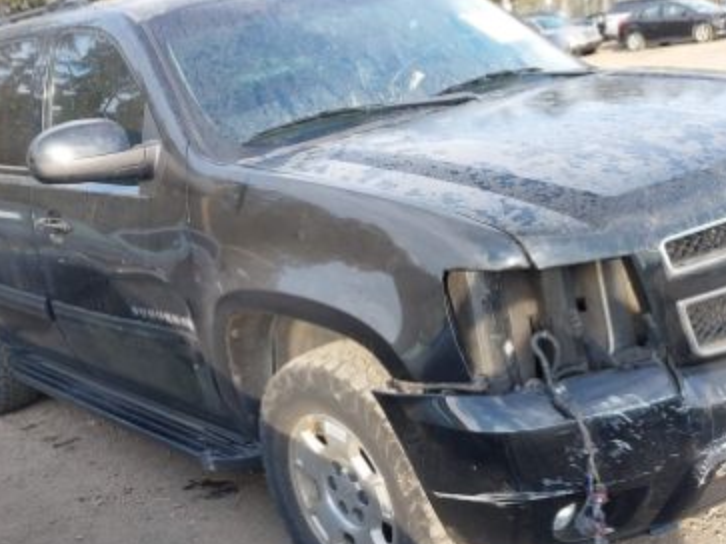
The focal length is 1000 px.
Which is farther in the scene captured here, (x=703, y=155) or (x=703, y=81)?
(x=703, y=81)

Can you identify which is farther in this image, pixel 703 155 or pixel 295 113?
pixel 295 113

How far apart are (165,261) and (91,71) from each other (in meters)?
0.89

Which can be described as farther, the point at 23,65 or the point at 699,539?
the point at 23,65

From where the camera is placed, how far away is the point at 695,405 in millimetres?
2347

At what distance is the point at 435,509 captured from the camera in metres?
2.60

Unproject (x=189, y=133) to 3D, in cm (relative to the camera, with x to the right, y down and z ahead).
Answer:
(-55, -44, 327)

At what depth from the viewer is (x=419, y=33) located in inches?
153

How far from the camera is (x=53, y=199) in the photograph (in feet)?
13.1

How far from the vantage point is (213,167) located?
10.3 feet

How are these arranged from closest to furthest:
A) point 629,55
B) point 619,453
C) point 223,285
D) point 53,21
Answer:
point 619,453, point 223,285, point 53,21, point 629,55

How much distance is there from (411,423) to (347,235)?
52 centimetres

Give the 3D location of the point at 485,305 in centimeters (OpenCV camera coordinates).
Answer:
(29, 8, 239)

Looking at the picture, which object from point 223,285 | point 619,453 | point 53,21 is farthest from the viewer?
point 53,21

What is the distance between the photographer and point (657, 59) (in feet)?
90.2

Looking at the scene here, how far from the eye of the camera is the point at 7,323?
4.90 meters

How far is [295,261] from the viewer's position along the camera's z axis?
282cm

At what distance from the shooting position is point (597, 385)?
237 centimetres

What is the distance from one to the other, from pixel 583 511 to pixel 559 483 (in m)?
0.12

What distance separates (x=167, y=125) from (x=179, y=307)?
1.97 ft

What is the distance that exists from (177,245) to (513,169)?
4.04 ft

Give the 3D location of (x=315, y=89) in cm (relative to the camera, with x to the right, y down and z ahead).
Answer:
(-16, -63, 348)

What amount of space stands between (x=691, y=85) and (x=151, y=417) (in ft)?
7.78
